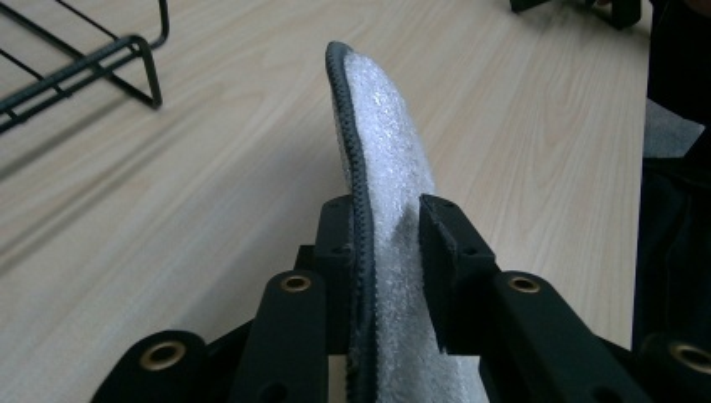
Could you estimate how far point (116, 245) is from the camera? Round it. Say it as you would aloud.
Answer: Fifteen centimetres.
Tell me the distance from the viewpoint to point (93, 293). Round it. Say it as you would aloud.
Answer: Fourteen centimetres.
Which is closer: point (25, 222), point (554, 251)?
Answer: Point (25, 222).
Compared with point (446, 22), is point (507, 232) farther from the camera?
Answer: Nope.
